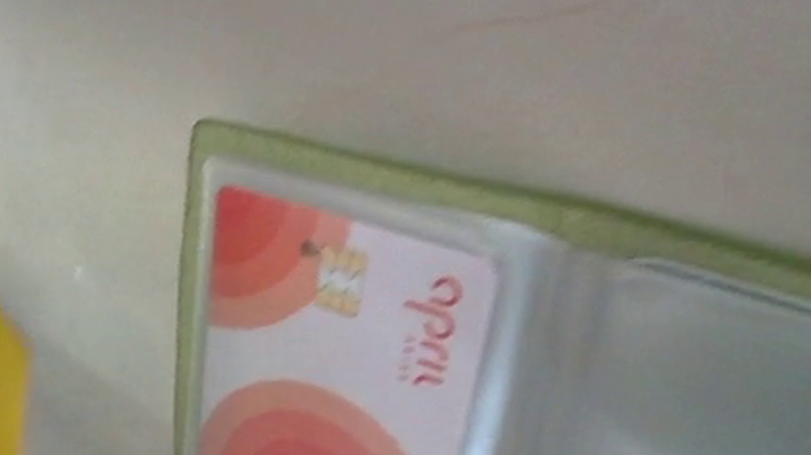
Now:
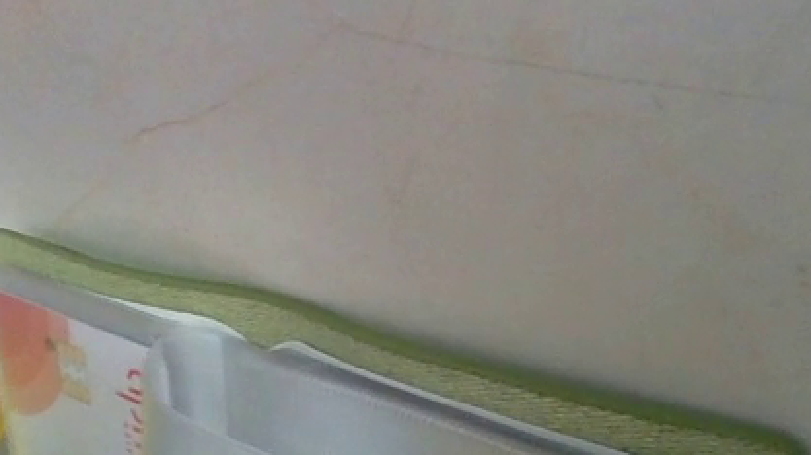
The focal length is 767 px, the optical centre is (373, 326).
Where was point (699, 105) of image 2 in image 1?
out of view
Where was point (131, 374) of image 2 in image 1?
[439, 283]
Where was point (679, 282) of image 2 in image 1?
out of view
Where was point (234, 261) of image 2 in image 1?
[565, 170]
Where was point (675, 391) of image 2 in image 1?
out of view
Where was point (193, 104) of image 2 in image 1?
out of view
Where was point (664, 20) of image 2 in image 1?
out of view
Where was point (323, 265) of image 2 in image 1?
[696, 180]
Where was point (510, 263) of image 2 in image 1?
out of view
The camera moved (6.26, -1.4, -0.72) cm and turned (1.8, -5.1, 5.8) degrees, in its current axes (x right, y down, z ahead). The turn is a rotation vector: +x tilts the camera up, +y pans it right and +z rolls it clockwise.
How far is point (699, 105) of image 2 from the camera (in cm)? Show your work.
Match in image 1: out of view, so can't triangulate
Depth by eye: about 7.6 cm
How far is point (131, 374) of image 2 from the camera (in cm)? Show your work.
Match in image 1: (439, 283)
Lens distortion: small
Corrected for the turn = (439, 283) rotated by (-1.8, 5.1, -5.8) degrees = (505, 297)
Disparity in x = 505 - 131 = 374 px
Pixels from centre = 505 - 373 = 132 px
Depth = (focal length * move right - pixels from centre * move ahead) / disparity = (767 * 6.26 - 132 * (-0.72)) / 374 = (4801.42 - (-95.04)) / 374 = 4896.46 / 374 = 13.1 cm
